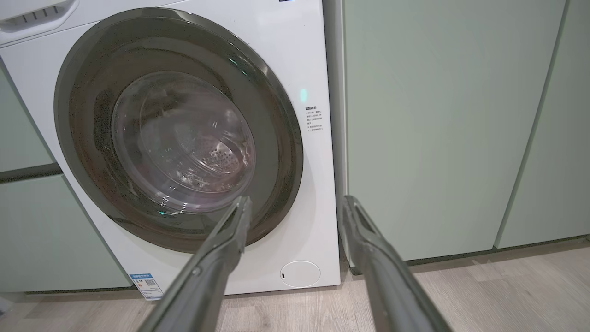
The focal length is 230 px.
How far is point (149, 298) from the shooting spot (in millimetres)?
667

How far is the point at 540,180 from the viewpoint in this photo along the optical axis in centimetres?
53.1

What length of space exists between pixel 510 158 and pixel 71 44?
0.933 meters

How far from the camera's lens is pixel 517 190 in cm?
54.0

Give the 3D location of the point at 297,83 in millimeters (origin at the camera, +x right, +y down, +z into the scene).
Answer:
(8, -149, 416)

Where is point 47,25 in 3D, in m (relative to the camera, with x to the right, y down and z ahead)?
(-0.443, -0.250, 0.377)

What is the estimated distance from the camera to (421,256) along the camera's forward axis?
61.4 cm

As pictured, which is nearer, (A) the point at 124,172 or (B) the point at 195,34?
(B) the point at 195,34

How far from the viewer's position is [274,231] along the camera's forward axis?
55.0cm

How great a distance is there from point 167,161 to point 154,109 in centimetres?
11.6

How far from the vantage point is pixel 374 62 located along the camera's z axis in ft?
1.380

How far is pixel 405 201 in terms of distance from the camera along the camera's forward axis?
1.776 ft

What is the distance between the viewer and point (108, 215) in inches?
19.80

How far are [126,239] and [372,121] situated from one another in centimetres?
65.8

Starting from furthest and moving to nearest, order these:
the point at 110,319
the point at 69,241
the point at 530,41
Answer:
the point at 110,319, the point at 69,241, the point at 530,41

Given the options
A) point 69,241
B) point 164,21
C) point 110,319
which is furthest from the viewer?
point 110,319

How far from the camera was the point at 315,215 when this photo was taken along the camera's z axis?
535 millimetres

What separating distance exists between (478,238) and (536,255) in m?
0.248

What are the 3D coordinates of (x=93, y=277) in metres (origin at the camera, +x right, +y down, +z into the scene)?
(-0.598, 0.340, 0.648)

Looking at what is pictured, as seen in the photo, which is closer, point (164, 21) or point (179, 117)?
point (164, 21)

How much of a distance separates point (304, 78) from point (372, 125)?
0.170 m

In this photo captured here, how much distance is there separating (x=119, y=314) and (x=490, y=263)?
1140 millimetres

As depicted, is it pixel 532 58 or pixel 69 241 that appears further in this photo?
pixel 69 241
